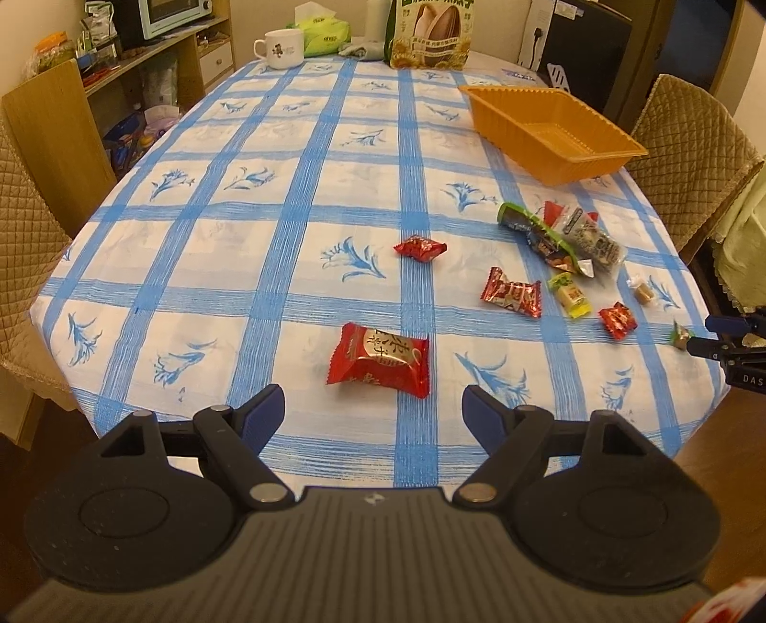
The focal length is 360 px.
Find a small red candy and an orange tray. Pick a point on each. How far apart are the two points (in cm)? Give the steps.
Small red candy: pixel (419, 247), depth ~ 30.4 cm
Orange tray: pixel (554, 135), depth ~ 52.8 cm
Offset in the image plane ~ 38.0 cm
Depth offset = 52.8 - 30.4 = 22.4 cm
Straight-line distance = sqrt(offset in the image plane**2 + depth offset**2) = sqrt(38.0**2 + 22.4**2) = 44.1 cm
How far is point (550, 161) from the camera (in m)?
0.38
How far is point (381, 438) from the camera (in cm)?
22.4
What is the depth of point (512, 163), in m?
0.44
